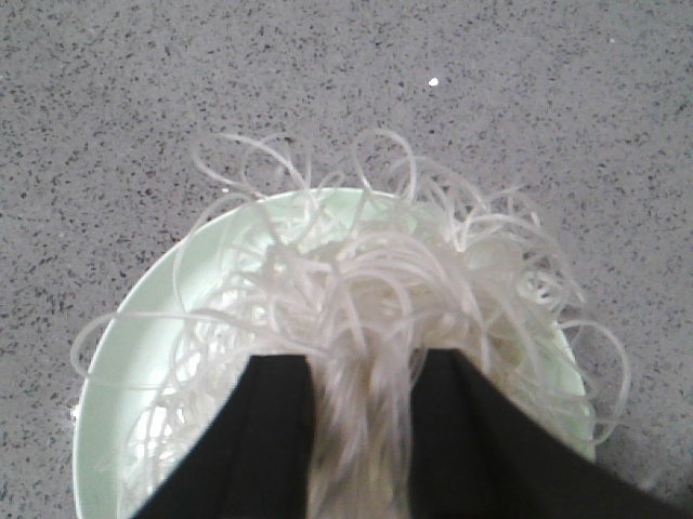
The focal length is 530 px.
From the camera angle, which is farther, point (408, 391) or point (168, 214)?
point (168, 214)

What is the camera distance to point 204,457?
0.078 m

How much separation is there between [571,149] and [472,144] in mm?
48

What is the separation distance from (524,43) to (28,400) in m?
0.287

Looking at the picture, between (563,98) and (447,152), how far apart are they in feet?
0.227

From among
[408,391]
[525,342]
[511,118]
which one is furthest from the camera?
[511,118]

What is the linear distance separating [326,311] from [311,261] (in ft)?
0.084

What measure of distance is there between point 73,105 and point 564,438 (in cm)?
26.1

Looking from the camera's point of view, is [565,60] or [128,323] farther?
[565,60]

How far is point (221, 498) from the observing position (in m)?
0.070

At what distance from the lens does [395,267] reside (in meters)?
0.138

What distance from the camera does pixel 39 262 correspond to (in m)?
0.232

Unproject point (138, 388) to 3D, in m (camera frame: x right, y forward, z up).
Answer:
(-0.077, 0.201, -0.053)

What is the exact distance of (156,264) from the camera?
210 millimetres

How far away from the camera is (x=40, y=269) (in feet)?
0.758

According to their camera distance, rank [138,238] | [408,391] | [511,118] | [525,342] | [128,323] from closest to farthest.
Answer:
[408,391]
[525,342]
[128,323]
[138,238]
[511,118]

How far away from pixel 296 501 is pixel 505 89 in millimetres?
245

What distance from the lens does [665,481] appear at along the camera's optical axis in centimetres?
20.5

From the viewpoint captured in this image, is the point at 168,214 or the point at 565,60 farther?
the point at 565,60

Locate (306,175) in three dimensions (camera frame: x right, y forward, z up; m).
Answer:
(-0.017, 0.250, 0.034)

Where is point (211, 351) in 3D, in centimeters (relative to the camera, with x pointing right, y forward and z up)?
(-4.6, 18.7, -3.7)

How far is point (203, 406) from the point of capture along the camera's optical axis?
0.585 feet

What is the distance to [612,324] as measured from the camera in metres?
0.229
